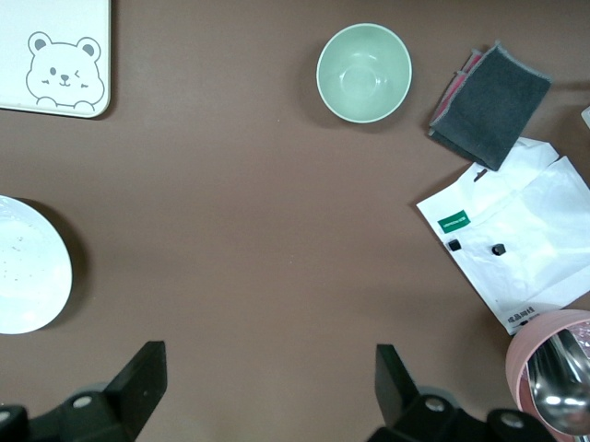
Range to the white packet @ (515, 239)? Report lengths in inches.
21.1 in.
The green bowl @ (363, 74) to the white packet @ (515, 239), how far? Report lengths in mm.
336 mm.
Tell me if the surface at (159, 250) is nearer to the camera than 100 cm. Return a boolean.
True
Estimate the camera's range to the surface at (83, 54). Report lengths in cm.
51.1 cm.
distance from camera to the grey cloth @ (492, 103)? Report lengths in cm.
48.9 cm.
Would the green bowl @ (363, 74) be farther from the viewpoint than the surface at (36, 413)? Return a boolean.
False
